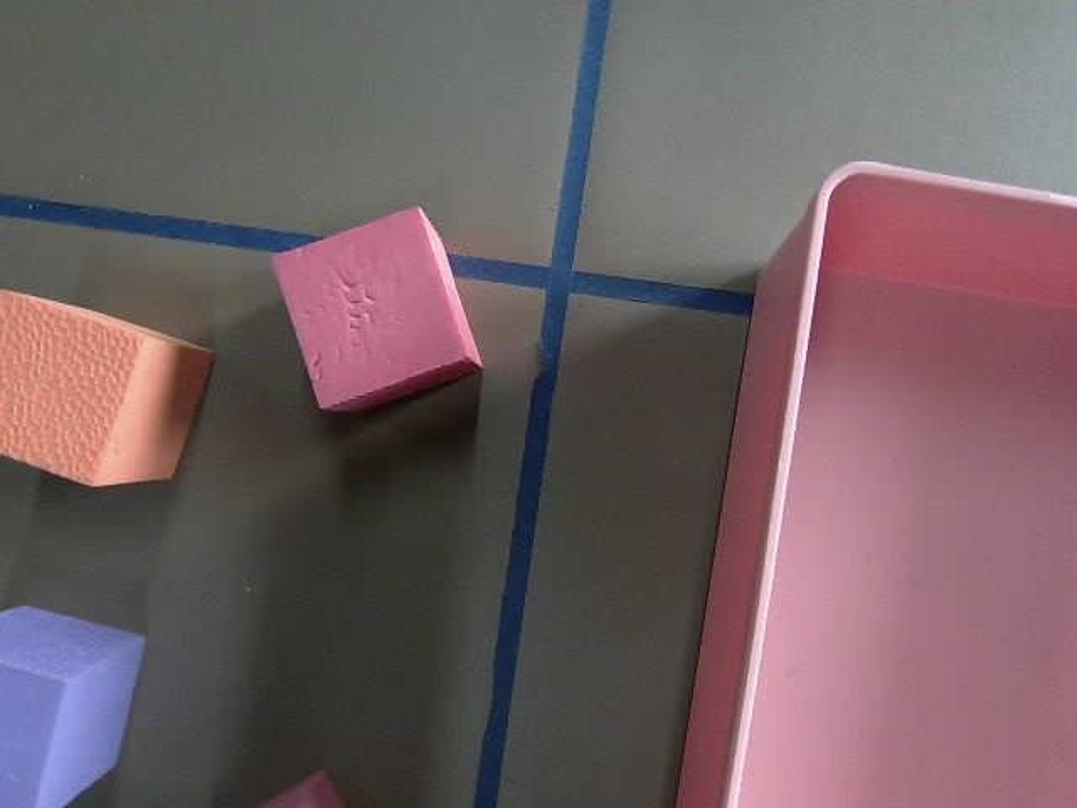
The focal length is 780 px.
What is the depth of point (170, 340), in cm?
32.2
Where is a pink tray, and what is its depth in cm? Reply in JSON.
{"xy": [887, 655], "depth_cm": 34.2}
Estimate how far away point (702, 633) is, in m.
0.344
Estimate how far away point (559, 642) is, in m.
0.347
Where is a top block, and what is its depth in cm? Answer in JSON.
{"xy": [98, 391], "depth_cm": 29.3}
